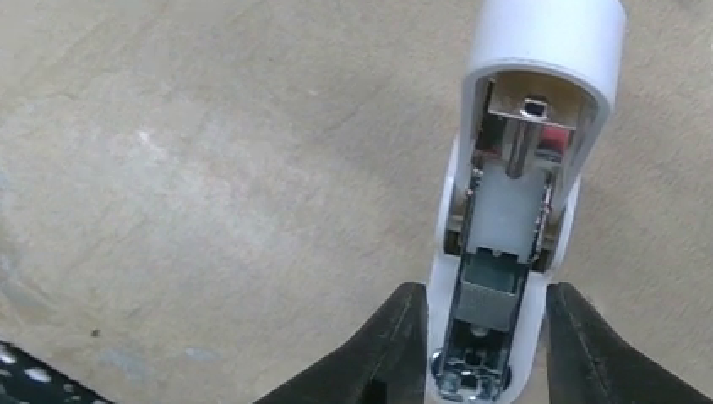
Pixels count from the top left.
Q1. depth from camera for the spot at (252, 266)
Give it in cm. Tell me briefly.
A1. Depth: 18.6cm.

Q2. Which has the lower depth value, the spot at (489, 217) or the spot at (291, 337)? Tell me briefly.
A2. It looks like the spot at (489, 217) is nearer.

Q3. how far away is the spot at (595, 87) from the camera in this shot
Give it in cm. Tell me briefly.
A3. 9.5cm, roughly.

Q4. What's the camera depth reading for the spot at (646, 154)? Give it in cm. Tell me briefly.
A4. Around 16.1cm.

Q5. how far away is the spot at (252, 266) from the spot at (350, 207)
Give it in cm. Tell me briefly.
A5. Roughly 2.9cm in a straight line.

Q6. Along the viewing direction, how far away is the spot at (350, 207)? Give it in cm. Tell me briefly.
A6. That's 17.8cm.

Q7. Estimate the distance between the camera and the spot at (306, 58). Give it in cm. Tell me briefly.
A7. Roughly 17.5cm from the viewpoint.

